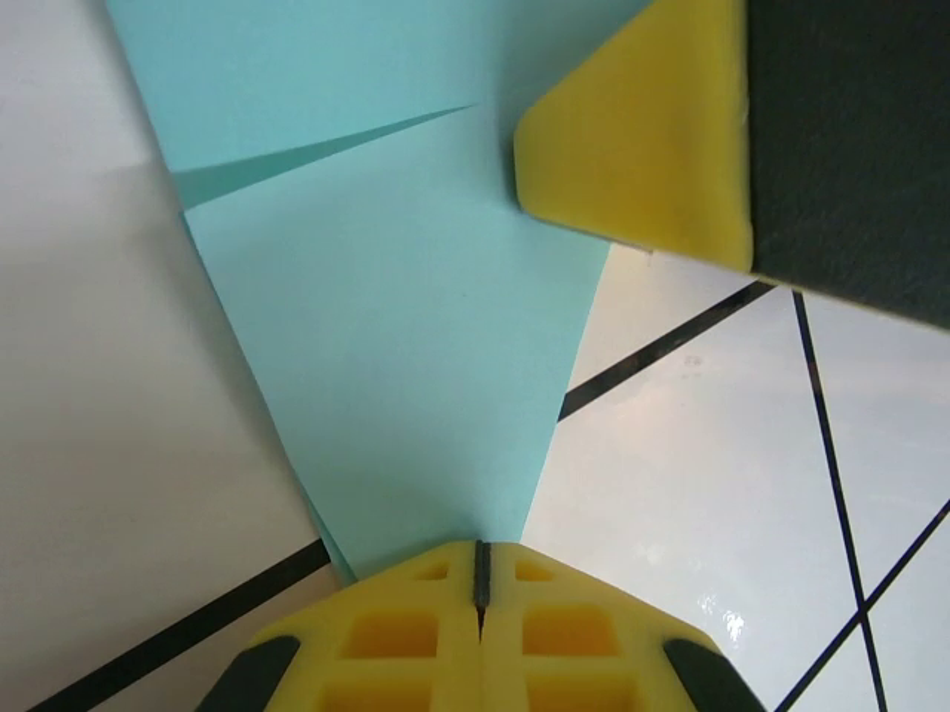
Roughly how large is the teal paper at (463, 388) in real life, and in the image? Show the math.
Physical size ≈ 6.6 cm
Edges: (358, 148), (522, 524)
Size in the image = √((522 − 358)² + (524 − 148)²) = 410 px
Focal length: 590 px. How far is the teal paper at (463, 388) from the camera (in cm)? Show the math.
Depth = focal length × physical size / size in the image = 590 × 6.6 / 410 = 9.5 cm
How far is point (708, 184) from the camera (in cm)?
6.6
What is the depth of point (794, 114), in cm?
6.1
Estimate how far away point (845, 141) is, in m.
0.06
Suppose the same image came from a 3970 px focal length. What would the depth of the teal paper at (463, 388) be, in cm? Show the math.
Depth = focal length × physical size / size in the image = 3970 × 6.6 / 410 = 63.9 cm
